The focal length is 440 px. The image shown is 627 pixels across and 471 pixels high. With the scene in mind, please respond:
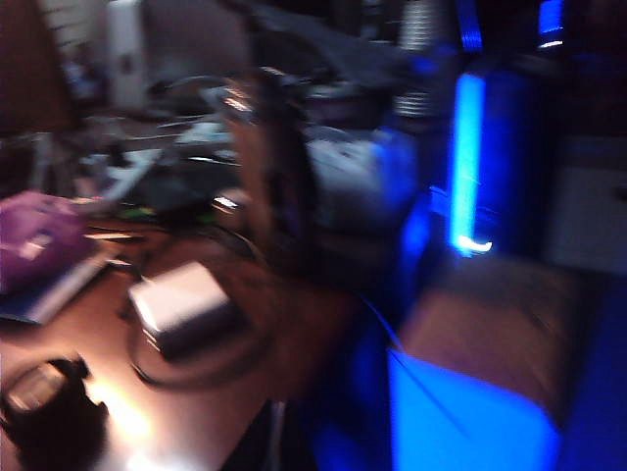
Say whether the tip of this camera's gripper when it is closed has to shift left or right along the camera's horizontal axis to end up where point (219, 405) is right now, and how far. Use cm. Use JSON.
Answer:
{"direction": "left", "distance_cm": 7.2}

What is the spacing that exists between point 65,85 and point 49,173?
8.95 inches

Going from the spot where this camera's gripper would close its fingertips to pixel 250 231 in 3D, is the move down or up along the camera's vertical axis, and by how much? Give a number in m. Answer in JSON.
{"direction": "up", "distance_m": 0.041}

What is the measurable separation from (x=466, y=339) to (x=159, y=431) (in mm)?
254

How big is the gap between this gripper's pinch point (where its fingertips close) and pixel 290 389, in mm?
292

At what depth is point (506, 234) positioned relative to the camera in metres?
0.699

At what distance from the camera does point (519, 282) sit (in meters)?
0.411

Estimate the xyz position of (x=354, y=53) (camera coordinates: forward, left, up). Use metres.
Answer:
(0.797, -0.063, 0.322)

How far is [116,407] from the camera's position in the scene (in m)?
0.378

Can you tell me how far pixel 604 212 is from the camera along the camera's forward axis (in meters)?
2.093

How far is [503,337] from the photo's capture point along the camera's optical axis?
1.166ft

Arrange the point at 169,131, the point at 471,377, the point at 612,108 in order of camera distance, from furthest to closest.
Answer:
the point at 612,108 > the point at 169,131 > the point at 471,377

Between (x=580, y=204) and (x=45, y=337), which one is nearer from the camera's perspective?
(x=45, y=337)

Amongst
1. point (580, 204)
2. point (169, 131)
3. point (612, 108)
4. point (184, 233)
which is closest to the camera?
point (184, 233)

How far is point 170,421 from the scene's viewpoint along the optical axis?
0.360 m

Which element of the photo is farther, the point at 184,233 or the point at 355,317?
the point at 184,233

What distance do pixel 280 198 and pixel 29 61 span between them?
43.8 cm

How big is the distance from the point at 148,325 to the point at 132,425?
94 millimetres

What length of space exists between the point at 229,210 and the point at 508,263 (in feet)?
1.048

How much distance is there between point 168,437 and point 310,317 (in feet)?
0.541

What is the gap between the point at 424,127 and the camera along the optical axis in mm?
901

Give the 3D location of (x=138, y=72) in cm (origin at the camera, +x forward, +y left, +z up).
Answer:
(119.7, 48.2, 43.2)

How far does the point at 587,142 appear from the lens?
9.328ft

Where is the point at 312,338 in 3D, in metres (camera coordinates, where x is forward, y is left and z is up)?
(0.422, 0.007, -0.098)

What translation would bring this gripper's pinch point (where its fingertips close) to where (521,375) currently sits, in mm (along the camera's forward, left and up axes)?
(227, -155, -64)

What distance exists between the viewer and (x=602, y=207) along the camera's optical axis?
2.140m

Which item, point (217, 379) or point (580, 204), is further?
point (580, 204)
